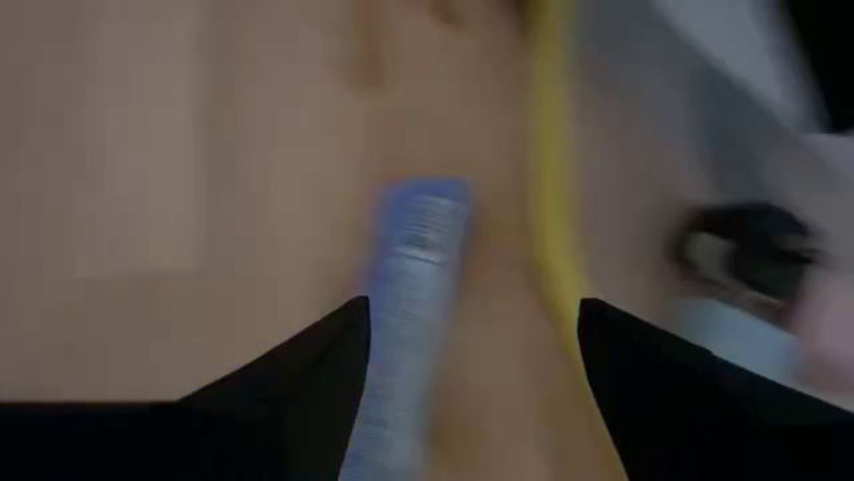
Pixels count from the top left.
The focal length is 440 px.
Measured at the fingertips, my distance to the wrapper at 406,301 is 2.4 in.
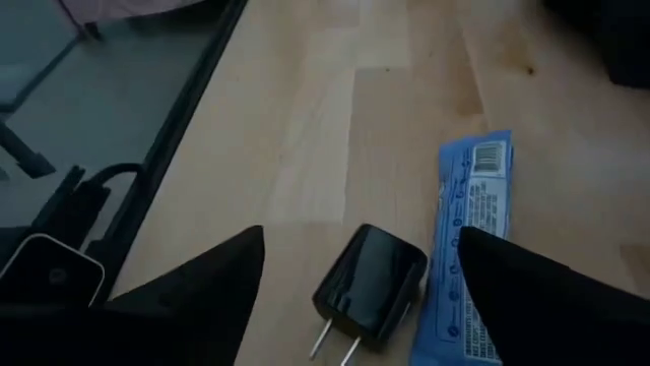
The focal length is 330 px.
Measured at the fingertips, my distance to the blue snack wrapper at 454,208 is 2.7 in.
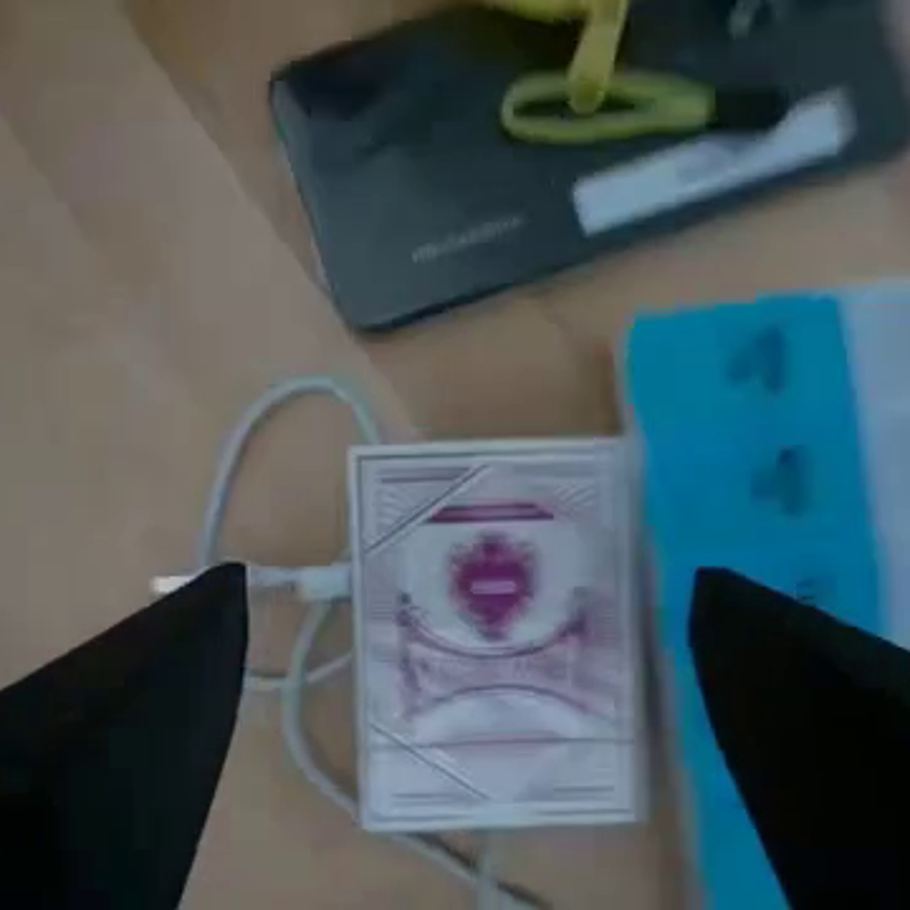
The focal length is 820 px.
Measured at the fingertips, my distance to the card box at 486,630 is 3.4 in.
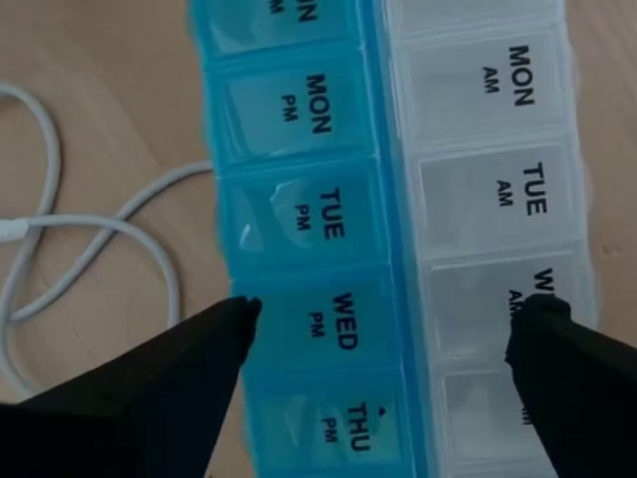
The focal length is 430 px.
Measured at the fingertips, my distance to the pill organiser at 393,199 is 1.2 in.
